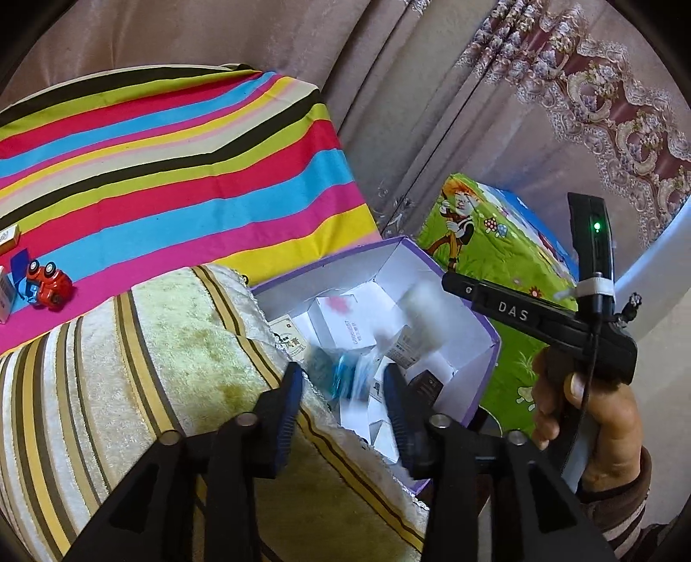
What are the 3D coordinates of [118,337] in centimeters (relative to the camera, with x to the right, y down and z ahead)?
(-12.1, 2.2, 10.4)

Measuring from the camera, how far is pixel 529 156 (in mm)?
736

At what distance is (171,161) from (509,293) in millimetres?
468

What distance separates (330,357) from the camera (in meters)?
0.31

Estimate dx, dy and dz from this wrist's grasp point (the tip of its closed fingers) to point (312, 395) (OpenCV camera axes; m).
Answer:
(-0.017, 0.026, 0.023)

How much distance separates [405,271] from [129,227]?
1.363 ft

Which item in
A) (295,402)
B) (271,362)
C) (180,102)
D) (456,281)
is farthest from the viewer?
(180,102)

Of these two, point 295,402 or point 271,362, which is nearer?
point 295,402

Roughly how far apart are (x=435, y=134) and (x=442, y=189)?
40.8 cm

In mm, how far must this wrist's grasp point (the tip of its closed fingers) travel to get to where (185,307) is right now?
99

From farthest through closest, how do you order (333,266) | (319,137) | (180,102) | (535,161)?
(535,161)
(180,102)
(319,137)
(333,266)

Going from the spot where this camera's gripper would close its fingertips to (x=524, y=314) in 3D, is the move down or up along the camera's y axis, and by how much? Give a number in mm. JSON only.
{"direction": "up", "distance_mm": 25}

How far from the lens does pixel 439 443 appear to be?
65 millimetres

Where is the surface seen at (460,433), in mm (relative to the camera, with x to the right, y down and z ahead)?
(36, 41, 66)

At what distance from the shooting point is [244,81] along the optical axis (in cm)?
45.4

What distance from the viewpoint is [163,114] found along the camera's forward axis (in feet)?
1.24

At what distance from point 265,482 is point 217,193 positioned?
33.9 centimetres

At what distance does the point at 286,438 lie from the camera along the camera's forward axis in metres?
0.07

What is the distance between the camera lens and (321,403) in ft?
0.51

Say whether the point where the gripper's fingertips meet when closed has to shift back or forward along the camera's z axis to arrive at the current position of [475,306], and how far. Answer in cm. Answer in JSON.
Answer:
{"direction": "forward", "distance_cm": 2.1}

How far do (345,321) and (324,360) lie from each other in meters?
0.07

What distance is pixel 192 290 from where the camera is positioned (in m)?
0.15

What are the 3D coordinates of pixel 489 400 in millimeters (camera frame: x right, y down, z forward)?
(438, 307, 649)

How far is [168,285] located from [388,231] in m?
1.10

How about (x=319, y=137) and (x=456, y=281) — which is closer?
(x=456, y=281)

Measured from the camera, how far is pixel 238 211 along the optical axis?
0.30 m

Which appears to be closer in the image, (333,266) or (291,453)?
(291,453)
